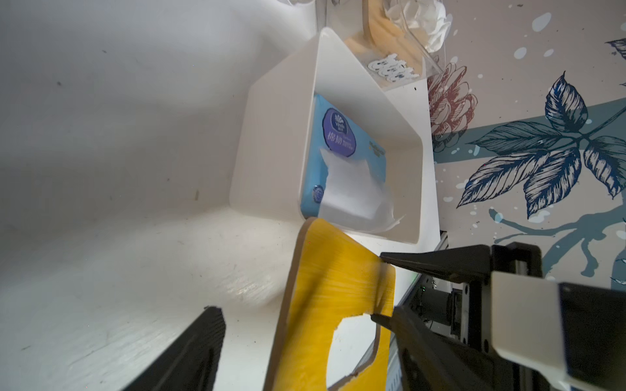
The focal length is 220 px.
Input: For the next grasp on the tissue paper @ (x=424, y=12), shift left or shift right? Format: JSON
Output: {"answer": "right"}
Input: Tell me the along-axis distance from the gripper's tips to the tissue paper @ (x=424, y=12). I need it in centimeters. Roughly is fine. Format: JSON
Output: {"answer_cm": 22}
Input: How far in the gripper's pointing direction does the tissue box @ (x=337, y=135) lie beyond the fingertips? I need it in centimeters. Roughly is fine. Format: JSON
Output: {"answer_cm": 14}
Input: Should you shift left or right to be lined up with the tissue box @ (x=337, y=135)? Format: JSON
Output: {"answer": "right"}
